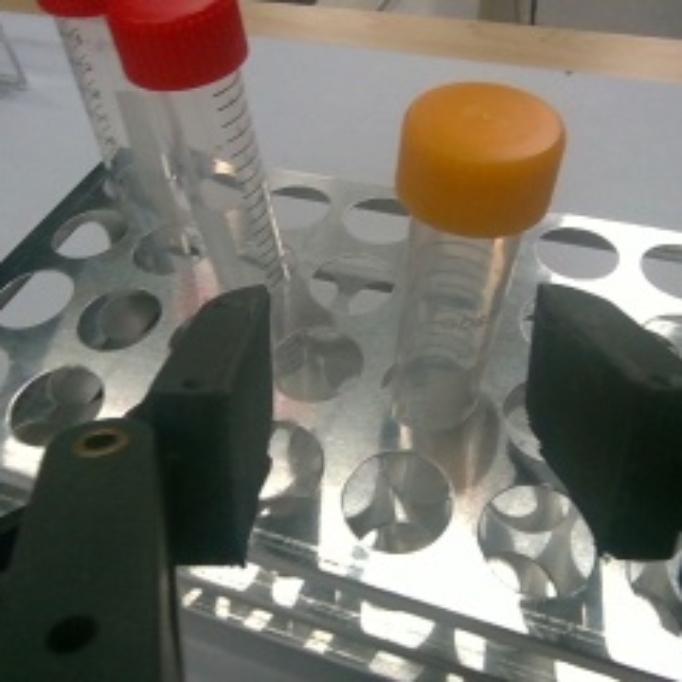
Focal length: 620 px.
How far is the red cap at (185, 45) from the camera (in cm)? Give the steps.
True size ≈ 2.0 cm
Opposite edges: (117, 45), (245, 45)
Size in pixels = 245 − 117 = 128 px
Distance = focal length × true size ÷ size in pixels = 620 × 2.0 ÷ 128 = 9.7 cm
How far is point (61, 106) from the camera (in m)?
0.35
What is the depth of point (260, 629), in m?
0.15
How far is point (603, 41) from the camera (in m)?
0.41
